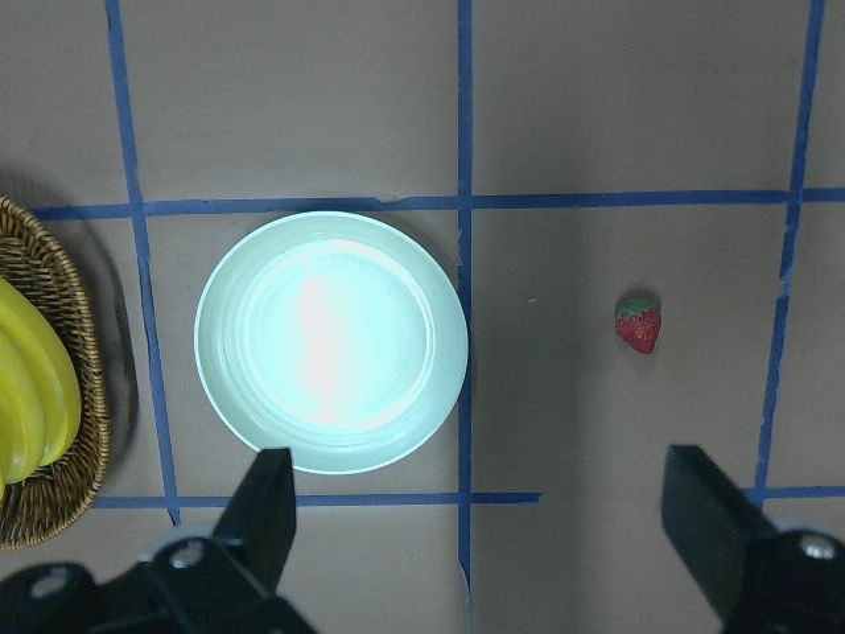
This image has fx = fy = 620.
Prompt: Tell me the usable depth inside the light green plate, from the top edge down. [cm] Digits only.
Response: 1.5

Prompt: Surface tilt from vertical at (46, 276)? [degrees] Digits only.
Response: 74

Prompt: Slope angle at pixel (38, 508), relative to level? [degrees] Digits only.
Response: 37

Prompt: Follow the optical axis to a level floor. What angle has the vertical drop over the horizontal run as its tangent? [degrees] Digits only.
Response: 76

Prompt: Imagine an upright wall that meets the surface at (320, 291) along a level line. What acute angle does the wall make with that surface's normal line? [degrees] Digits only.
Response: 1

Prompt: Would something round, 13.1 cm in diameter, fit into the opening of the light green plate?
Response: Yes.

